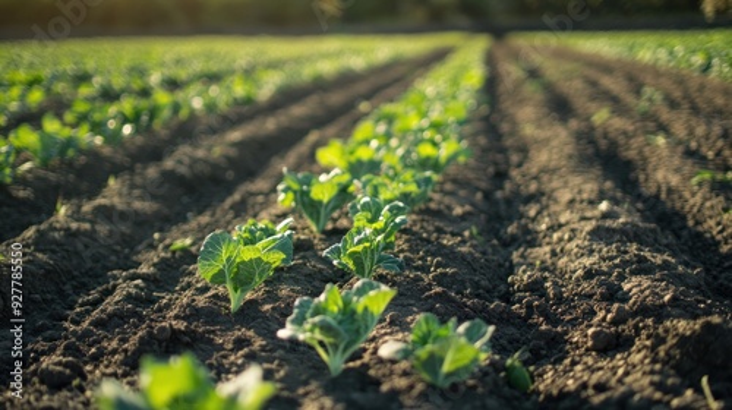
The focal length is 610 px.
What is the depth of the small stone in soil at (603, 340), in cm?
300.4
